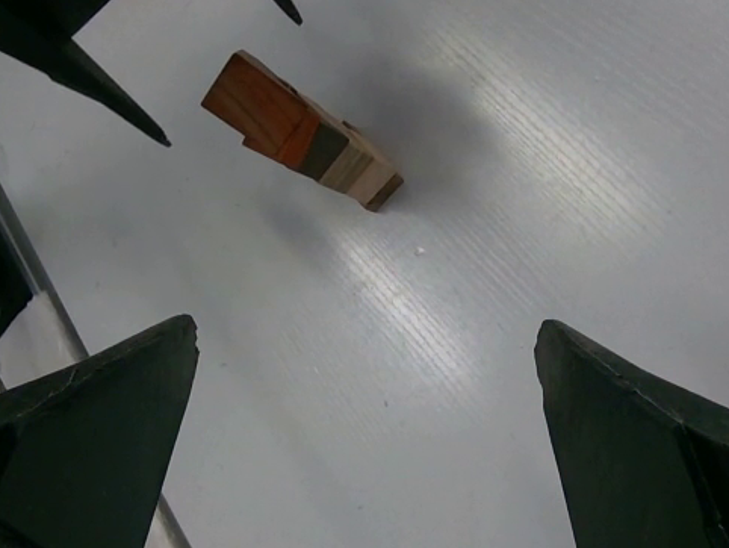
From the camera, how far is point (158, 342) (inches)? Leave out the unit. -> 5.0
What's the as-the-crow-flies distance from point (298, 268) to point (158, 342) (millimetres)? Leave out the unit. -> 297
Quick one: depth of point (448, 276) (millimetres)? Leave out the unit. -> 368
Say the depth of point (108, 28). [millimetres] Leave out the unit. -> 557
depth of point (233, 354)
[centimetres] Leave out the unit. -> 44.5
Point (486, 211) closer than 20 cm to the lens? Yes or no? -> No
